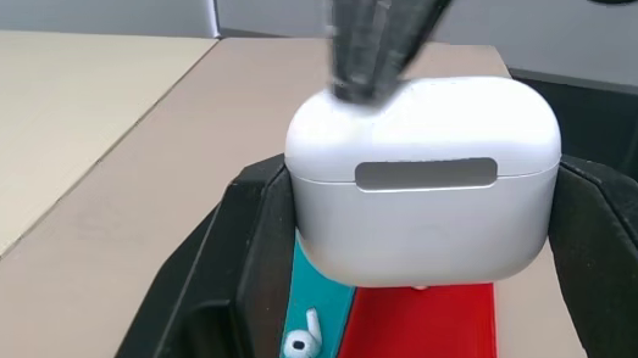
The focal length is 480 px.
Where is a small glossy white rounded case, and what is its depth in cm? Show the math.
Pixel: (427, 188)
Endpoints: (294, 192), (557, 172)
Size in the image = √((557 - 294)² + (192 - 172)²) = 264 px
Real size ≈ 4.7 cm
Distance = focal length × real size / size in the image = 480 × 4.7 / 264 = 8.5 cm
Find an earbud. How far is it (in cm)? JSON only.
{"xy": [303, 343], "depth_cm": 23.7}
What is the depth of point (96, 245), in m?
0.318
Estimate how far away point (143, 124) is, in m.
0.473
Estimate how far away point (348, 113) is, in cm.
8.3
